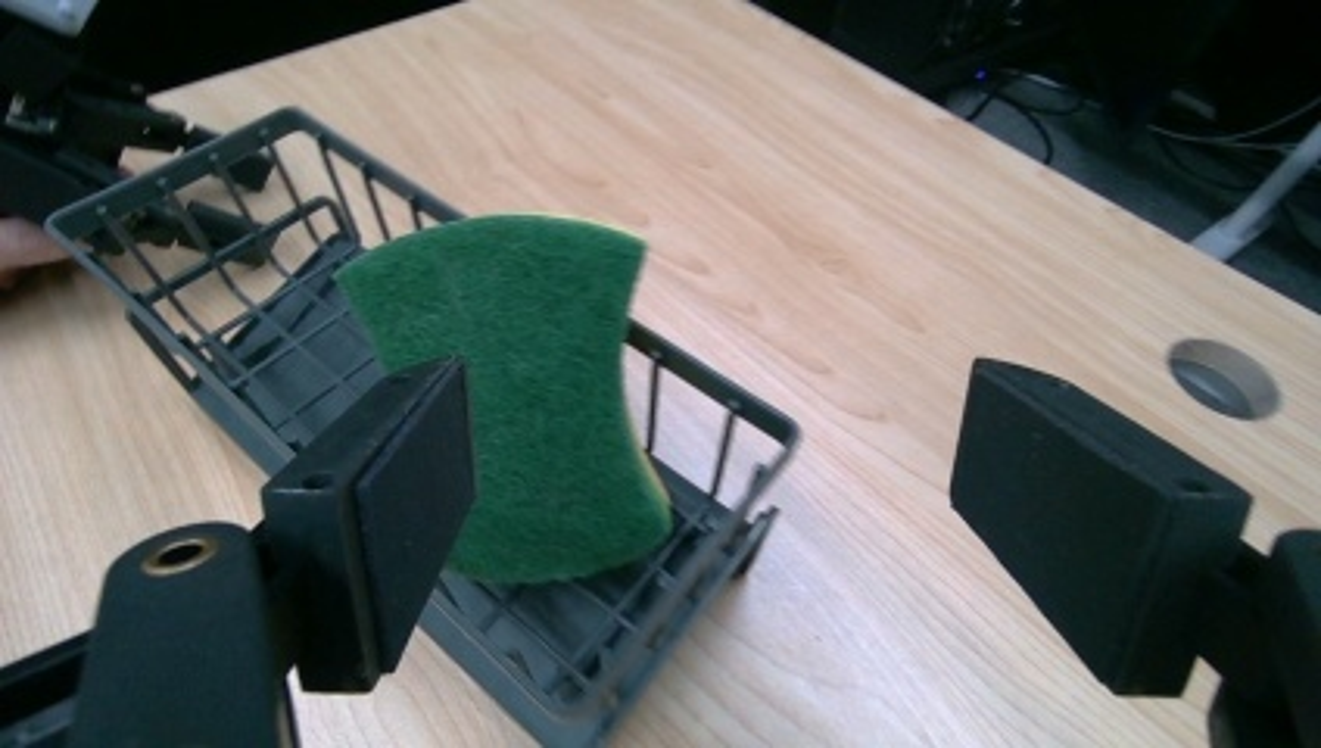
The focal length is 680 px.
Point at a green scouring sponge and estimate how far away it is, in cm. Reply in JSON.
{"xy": [496, 288], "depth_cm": 16.8}
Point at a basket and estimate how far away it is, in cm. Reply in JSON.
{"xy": [291, 216], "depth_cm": 28.1}
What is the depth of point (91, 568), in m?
0.249
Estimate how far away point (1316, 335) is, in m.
0.351
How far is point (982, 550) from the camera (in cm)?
26.7
